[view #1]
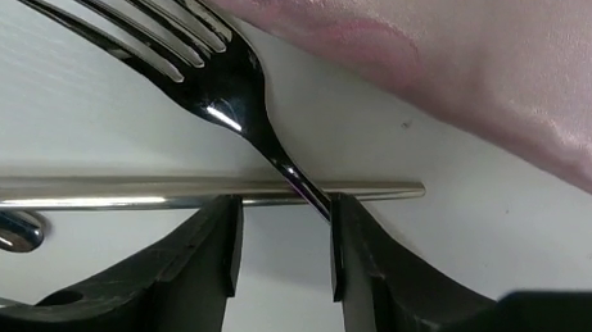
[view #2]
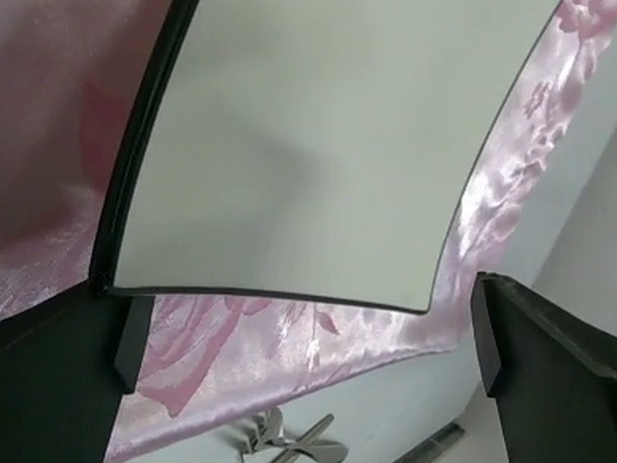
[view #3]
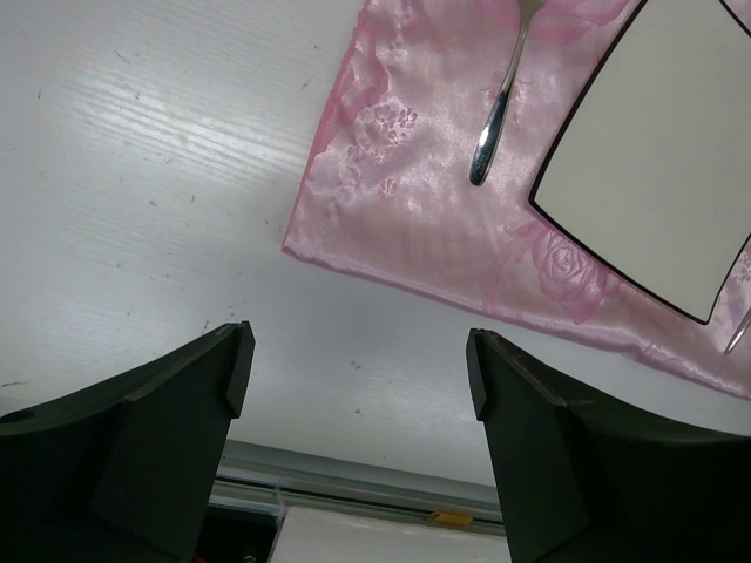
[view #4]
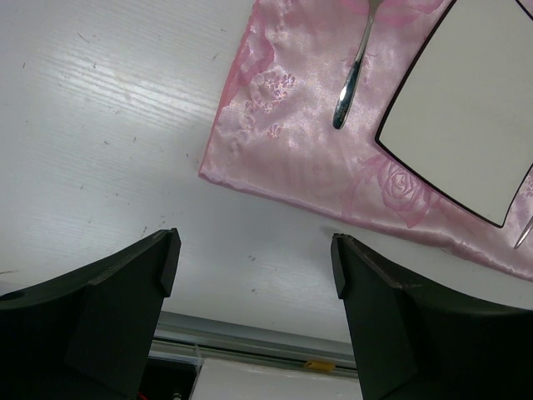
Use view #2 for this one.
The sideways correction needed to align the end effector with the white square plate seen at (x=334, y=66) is 0.6 cm to the right.
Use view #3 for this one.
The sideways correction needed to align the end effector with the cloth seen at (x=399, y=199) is 2.2 cm to the right.
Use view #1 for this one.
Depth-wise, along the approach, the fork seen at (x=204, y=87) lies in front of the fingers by 1.2 cm.
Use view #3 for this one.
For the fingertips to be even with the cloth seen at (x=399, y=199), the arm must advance 18.5 cm.
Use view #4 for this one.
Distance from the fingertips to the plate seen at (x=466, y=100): 35.4 cm.
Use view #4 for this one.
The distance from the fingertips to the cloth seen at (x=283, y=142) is 20.9 cm.
